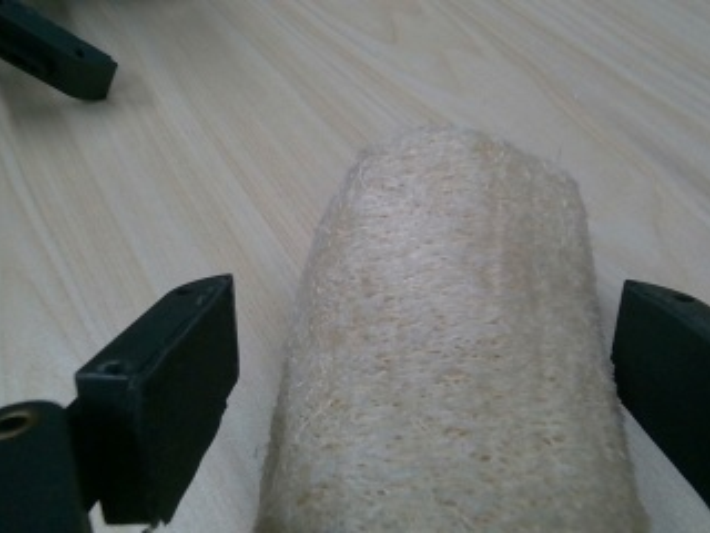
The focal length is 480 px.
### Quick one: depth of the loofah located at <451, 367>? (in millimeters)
69

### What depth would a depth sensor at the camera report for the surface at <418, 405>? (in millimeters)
67

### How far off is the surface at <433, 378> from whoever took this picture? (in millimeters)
69

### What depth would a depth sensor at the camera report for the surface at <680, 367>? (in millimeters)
74

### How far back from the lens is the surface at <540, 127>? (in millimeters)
170

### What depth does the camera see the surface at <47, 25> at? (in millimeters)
177

